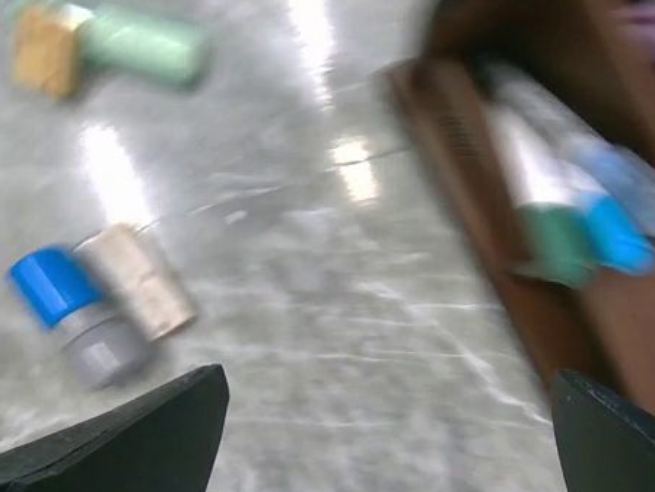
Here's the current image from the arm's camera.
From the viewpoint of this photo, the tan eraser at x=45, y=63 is 25.0 cm away.
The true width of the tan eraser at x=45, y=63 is 2.7 cm.
